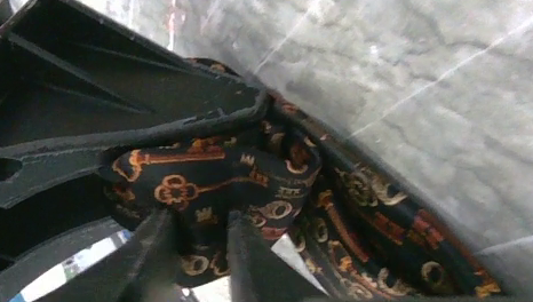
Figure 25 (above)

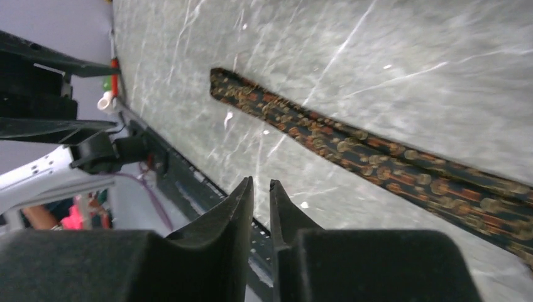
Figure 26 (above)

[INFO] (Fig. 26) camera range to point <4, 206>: 0.511m.
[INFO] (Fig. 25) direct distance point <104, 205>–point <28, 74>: 0.046m.
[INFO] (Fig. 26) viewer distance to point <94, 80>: 0.765m.
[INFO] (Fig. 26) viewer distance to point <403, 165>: 0.238m.
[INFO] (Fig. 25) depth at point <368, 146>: 0.139m.
